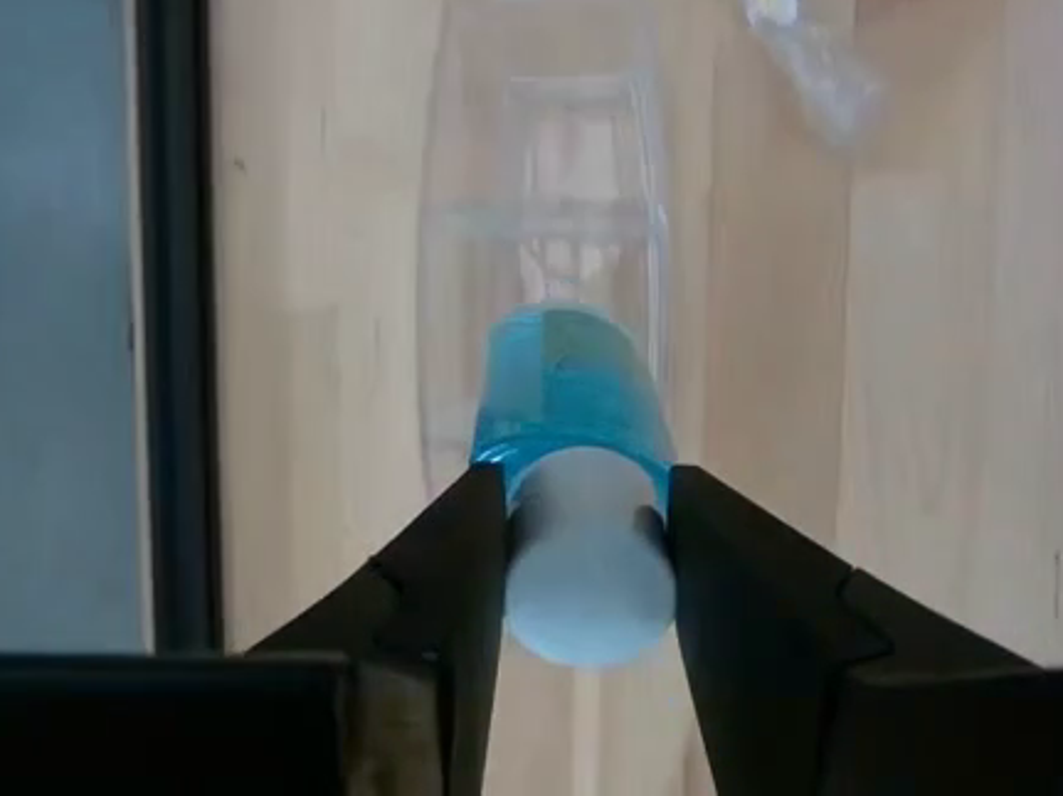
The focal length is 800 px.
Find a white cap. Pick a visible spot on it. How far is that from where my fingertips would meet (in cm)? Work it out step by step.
Where the fingertips would meet: pixel (582, 500), depth ≈ 11.0 cm
White cap: pixel (590, 585), depth ≈ 9.6 cm
Forward = object depth - fingertip depth = 9.6 - 11.0 = -1.4 cm
Right of the fingertips ≈ 0.0 cm
Down from the fingertips ≈ 0.8 cm
Distance = sqrt(forward^2 + right^2 + down^2) = sqrt((-1.4)^2 + 0.0^2 + 0.8^2) = 1.6 cm
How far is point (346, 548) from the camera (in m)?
0.318
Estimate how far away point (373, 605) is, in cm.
6.6
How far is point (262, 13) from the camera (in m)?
0.307
